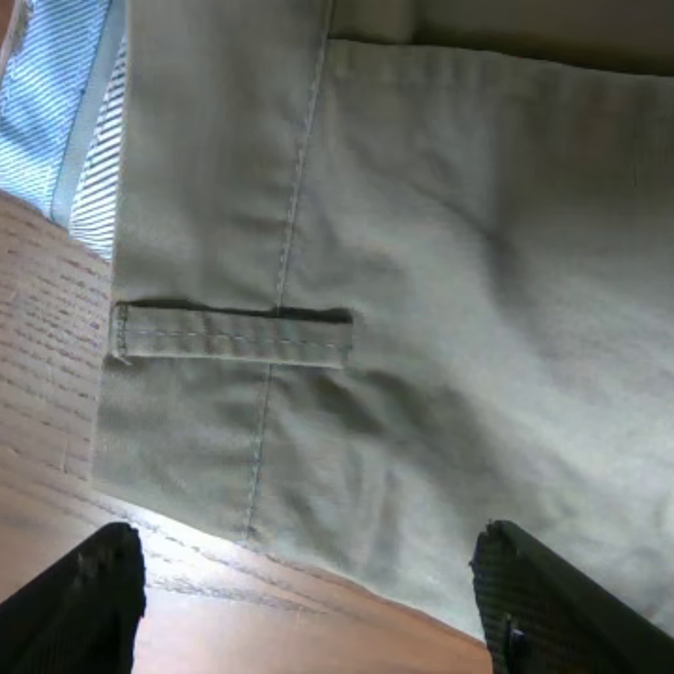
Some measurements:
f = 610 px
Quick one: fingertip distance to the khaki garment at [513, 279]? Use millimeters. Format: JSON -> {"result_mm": 105}
